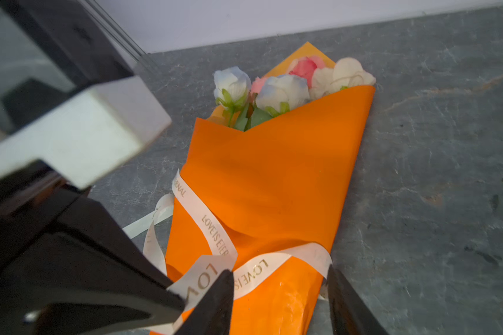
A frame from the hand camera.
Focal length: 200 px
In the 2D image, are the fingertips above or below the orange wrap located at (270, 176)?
In the 2D image, the fingertips are below the orange wrap located at (270, 176).
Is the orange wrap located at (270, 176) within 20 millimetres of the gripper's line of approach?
no
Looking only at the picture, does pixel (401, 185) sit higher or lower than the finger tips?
Pixel (401, 185) is higher in the picture.
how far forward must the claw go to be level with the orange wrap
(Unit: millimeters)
The orange wrap: 168 millimetres.
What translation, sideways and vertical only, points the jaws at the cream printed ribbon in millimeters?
Move 55 millimetres left and 34 millimetres down to align with the cream printed ribbon.
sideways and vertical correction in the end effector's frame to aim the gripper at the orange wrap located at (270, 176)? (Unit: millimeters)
The alignment correction needed for the orange wrap located at (270, 176) in gripper coordinates is 10 millimetres left and 40 millimetres down.
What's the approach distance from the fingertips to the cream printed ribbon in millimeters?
Roughly 21 millimetres ahead of the tips.
